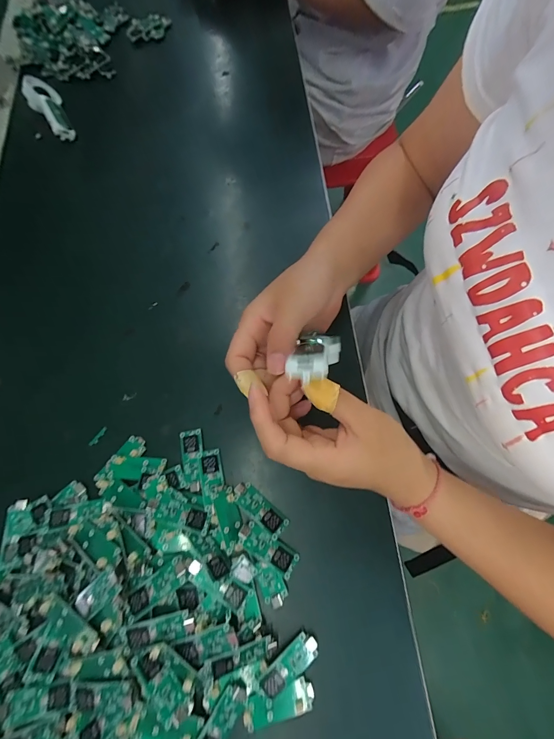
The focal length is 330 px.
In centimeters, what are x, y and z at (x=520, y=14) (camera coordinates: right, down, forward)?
(13.1, -19.2, 17.8)

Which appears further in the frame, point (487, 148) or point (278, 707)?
point (278, 707)

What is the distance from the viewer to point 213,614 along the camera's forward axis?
0.802 ft

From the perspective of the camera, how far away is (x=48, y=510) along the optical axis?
27.0cm

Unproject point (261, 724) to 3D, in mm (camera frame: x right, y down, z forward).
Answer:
(-11, 248, 230)

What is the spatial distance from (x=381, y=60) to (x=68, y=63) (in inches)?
19.03

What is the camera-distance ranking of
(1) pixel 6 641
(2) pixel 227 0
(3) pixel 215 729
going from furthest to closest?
(2) pixel 227 0, (1) pixel 6 641, (3) pixel 215 729

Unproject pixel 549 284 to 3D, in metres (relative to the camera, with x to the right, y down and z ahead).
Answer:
(0.131, -0.041, 0.158)

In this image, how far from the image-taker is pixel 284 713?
0.759ft

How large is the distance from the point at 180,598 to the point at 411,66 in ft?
2.753

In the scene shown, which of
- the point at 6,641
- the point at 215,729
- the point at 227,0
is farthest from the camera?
the point at 227,0

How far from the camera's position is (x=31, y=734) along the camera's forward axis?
0.230m

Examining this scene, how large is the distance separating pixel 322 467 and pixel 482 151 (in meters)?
0.209

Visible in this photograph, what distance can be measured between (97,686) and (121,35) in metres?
0.759

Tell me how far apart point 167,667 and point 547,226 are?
1.188 feet

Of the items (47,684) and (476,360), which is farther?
(47,684)

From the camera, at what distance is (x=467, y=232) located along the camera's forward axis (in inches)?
7.48

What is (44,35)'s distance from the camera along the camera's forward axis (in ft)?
1.483

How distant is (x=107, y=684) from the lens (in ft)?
0.750

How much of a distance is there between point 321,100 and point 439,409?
584mm

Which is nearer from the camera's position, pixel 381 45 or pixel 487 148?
pixel 487 148

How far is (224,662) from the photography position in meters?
0.230

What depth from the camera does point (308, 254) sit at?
276 millimetres
